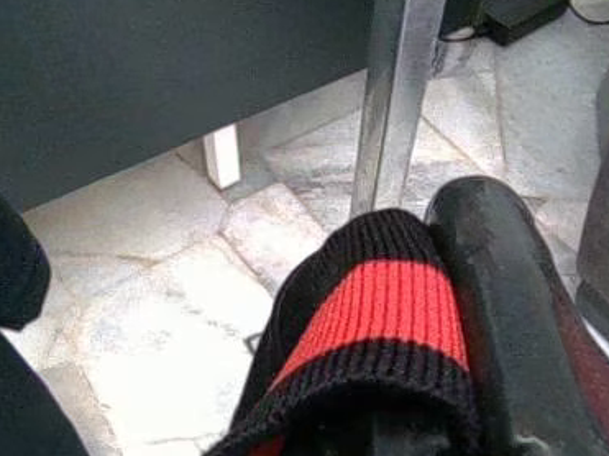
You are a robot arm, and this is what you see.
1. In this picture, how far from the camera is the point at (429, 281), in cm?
6.6 cm
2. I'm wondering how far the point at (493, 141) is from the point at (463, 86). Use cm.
13.3 cm
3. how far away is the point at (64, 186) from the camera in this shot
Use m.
0.706 m
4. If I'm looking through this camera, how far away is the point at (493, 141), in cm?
105.5 cm
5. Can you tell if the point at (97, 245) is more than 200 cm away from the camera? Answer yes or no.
no
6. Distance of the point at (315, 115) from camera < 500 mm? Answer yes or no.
no
